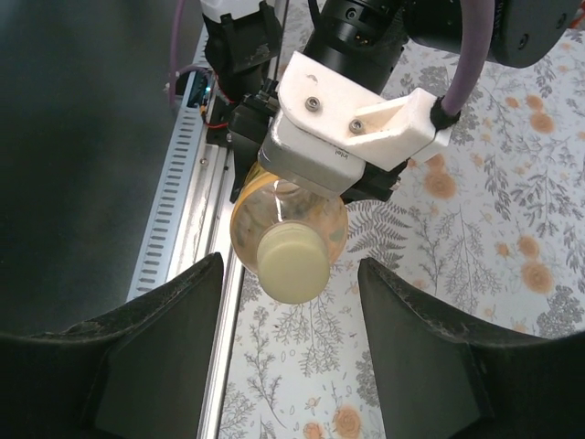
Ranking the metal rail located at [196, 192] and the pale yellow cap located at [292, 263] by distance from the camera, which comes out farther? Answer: metal rail
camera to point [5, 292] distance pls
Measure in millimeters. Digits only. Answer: 417
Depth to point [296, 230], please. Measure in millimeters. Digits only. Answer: 148
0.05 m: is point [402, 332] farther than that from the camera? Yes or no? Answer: Yes.
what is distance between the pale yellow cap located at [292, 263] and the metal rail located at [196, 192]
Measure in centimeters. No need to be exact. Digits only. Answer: 37
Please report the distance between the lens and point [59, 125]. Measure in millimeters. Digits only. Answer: 508
